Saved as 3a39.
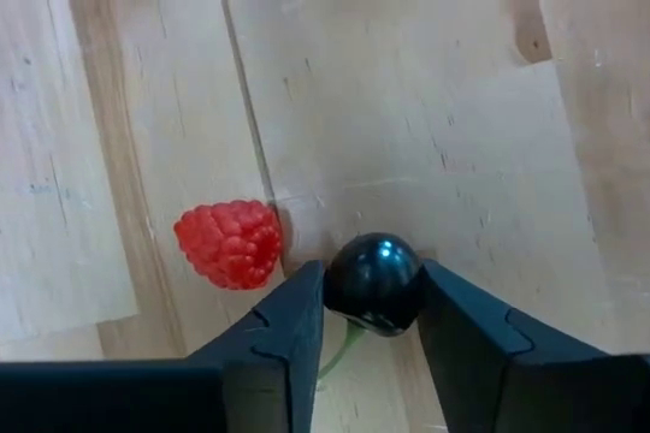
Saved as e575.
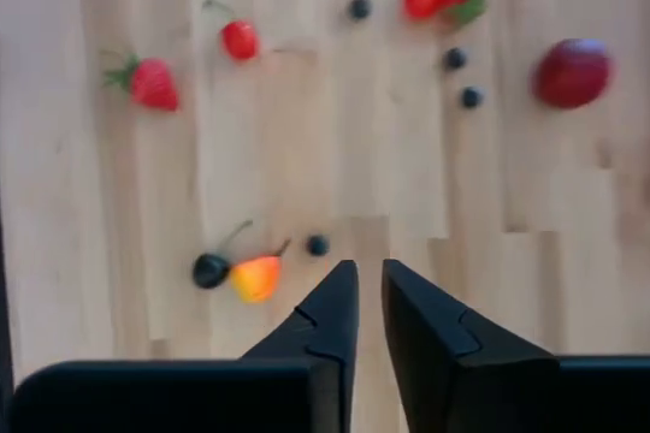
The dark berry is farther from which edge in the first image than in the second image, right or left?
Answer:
Left.
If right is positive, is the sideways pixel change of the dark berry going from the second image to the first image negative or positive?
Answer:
Positive.
